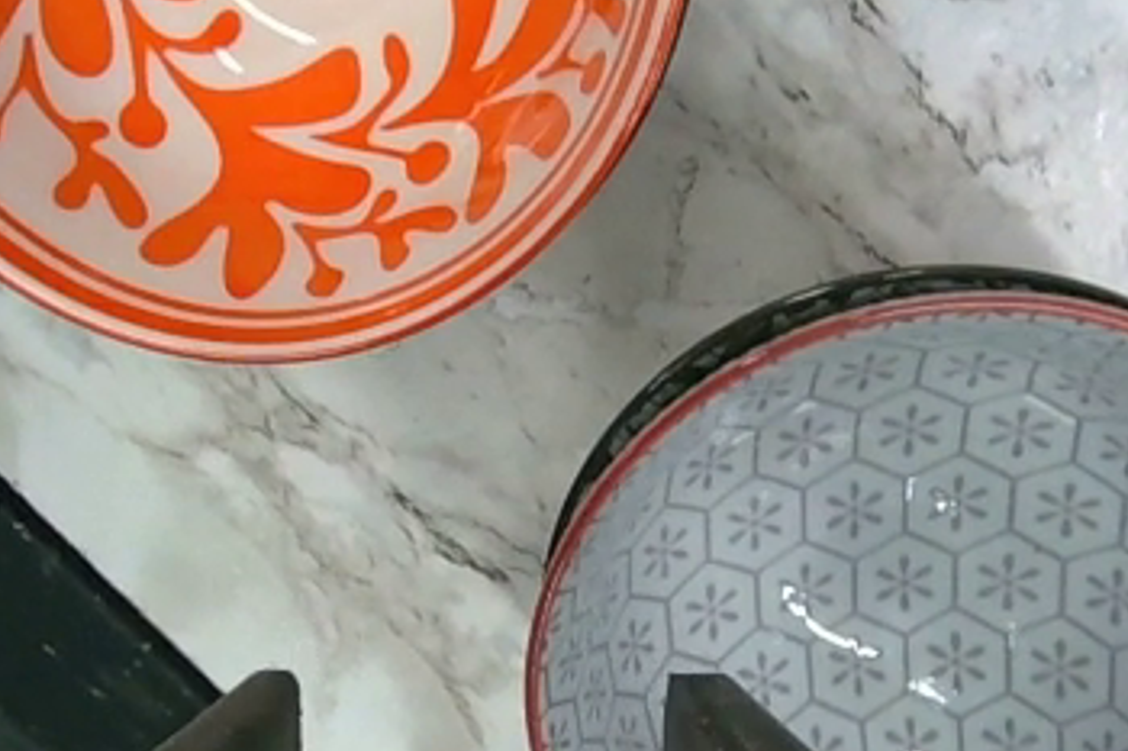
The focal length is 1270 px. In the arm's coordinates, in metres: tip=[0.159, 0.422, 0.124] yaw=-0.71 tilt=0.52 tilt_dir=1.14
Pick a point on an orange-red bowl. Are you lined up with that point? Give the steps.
Orange-red bowl: at (252, 53)
Going straight down, the gripper lands at: (582, 424)
Gap right in the image ≈ -0.047 m
Gap up in the image ≈ 0.069 m
Image right, in the arm's axes = (cos(yaw), sin(yaw)) = (cos(-0.71), sin(-0.71)) = (0.758, -0.652)
Image up, in the arm's axes = (-sin(yaw), cos(yaw)) = (0.652, 0.758)
Move = gap right * image right + gap up * image up = -0.047 * (0.758, -0.652) + 0.069 * (0.652, 0.758) = (0.009, 0.083) m
Goal = tip + move = (0.159, 0.422) + (0.009, 0.083) = (0.168, 0.505) m
Distance to move = sqrt(0.009^2 + 0.083^2) = 0.083 m
Lined up (within 0.02 m)? 0.083 >= 0.02, so no
